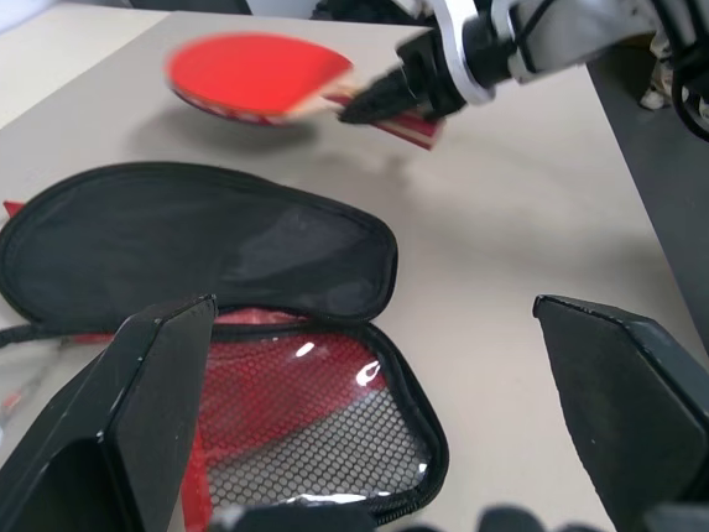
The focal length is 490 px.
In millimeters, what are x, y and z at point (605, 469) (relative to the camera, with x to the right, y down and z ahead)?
(40, 33, 78)

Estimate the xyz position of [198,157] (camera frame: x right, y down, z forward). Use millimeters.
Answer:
(-141, -98, 436)

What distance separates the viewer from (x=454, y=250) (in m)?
0.36

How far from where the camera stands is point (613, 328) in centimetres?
7.8

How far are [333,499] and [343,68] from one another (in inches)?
16.35

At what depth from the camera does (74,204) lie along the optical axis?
14.16 inches

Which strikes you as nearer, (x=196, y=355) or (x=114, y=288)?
(x=196, y=355)

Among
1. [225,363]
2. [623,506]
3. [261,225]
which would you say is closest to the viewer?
[623,506]

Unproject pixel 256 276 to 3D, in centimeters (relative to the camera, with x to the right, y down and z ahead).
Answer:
(-6.4, 0.7, 31.8)

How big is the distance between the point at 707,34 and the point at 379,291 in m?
0.23

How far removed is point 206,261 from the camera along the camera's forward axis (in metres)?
0.33

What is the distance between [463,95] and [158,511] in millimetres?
320

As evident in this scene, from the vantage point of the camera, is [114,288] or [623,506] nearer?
[623,506]

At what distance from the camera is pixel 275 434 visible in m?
0.23

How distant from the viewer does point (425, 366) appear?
0.28m

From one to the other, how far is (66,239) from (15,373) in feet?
0.37

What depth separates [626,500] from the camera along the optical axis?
73 millimetres

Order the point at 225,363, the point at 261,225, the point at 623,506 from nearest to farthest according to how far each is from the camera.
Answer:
the point at 623,506 → the point at 225,363 → the point at 261,225

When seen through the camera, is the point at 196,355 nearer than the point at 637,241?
Yes

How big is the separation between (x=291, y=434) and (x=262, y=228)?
170 millimetres

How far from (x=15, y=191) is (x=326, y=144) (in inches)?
10.54

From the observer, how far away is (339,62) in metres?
0.50

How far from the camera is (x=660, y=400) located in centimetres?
6.7
